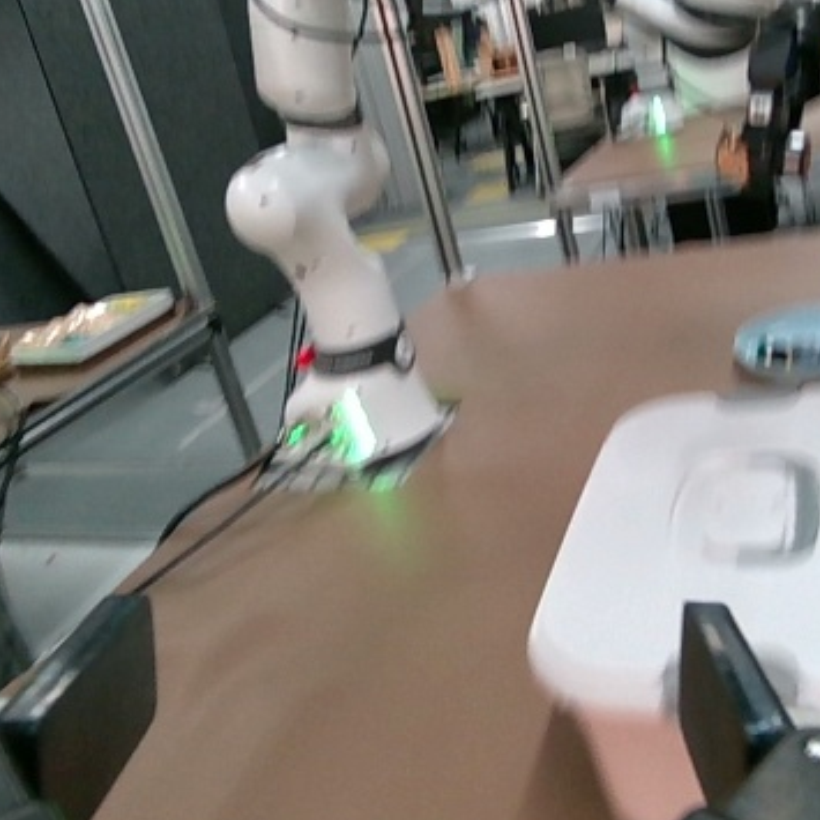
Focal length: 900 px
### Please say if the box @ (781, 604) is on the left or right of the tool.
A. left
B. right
B

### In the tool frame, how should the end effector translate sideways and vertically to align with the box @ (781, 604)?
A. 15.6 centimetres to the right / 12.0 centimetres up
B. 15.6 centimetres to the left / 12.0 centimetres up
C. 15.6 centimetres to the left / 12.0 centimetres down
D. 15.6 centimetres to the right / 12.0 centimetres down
D

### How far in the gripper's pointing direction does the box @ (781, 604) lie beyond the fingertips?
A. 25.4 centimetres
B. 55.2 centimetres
A

